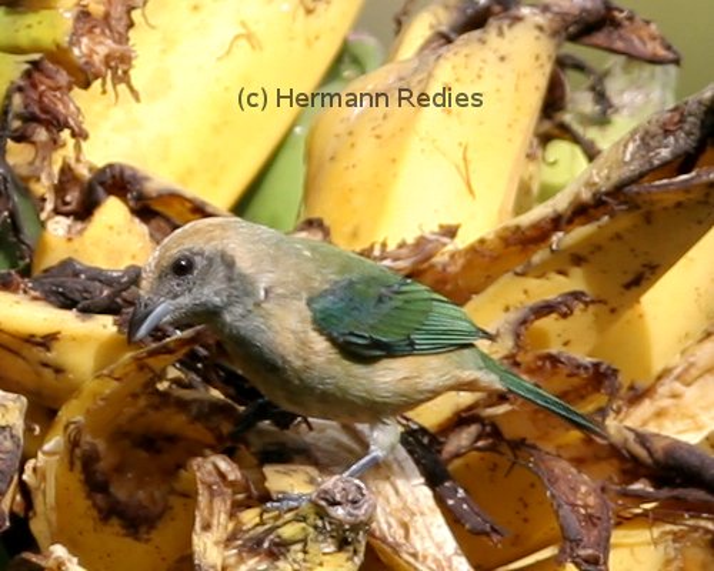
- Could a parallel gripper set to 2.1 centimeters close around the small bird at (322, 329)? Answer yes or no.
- no
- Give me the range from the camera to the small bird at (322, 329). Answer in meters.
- 0.748 meters
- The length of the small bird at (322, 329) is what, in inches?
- 5.4 inches
